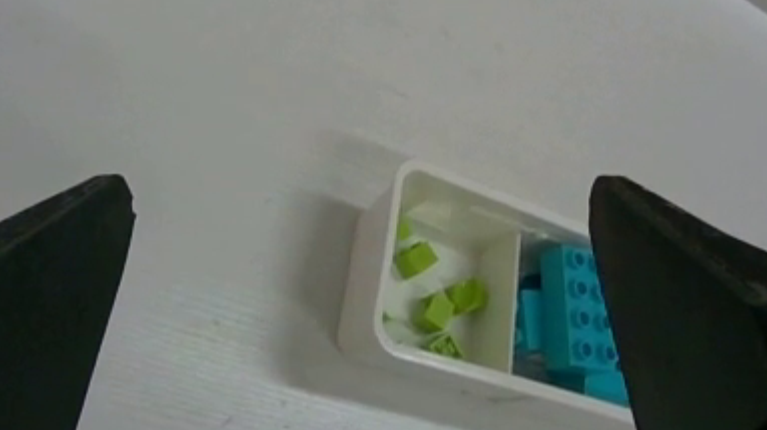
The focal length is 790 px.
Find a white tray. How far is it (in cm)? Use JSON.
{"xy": [479, 227], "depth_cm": 43.4}
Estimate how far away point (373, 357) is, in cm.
37.5
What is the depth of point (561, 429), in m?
0.446
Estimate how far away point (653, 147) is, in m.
0.583
